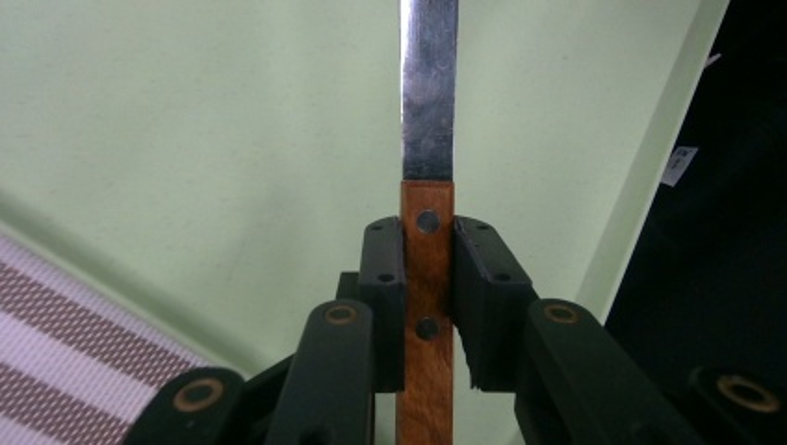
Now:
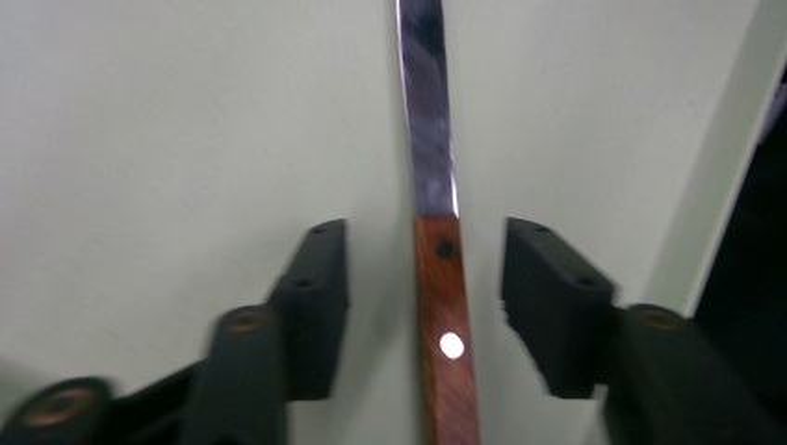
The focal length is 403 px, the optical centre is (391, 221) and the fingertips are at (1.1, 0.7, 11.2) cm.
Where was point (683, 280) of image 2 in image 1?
[610, 272]
